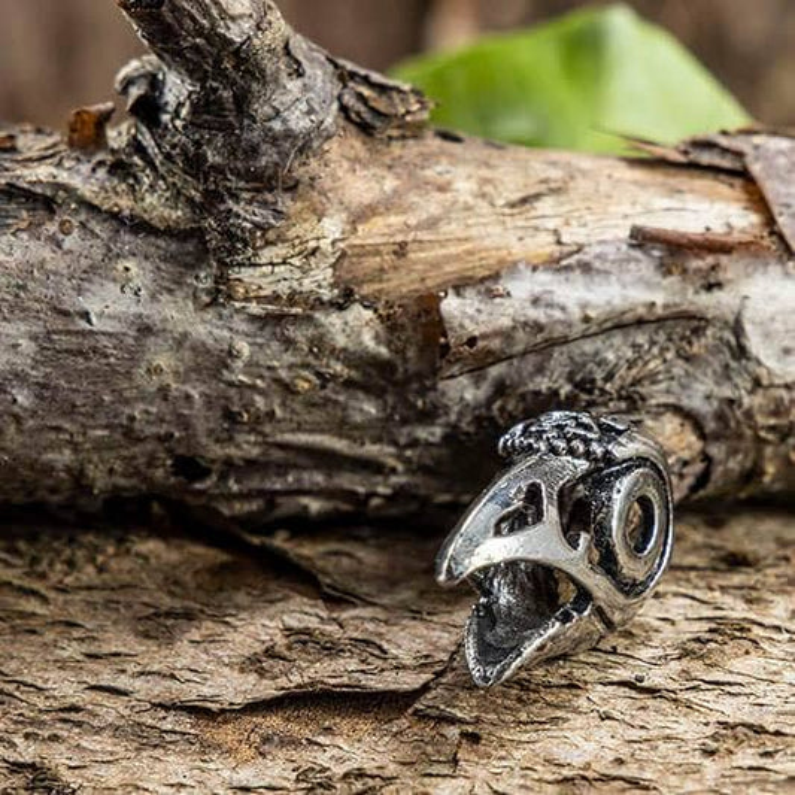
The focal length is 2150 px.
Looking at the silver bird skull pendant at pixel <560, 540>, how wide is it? 12 millimeters
